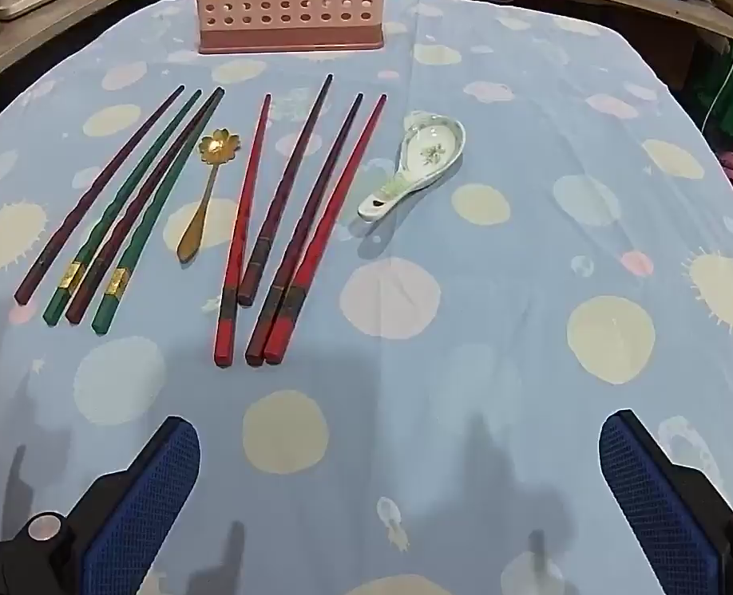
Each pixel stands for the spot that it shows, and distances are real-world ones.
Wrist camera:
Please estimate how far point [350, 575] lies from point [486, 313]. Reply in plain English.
It comes to 5.1 inches.

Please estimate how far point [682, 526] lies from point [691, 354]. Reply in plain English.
It comes to 6.7 inches.

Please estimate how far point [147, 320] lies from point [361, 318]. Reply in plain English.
It comes to 4.0 inches.

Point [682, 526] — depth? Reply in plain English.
I'd say 2.6 inches.

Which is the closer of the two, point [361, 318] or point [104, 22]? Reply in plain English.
Pretty sure it's point [361, 318].

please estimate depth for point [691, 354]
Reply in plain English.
The depth is 8.0 inches.

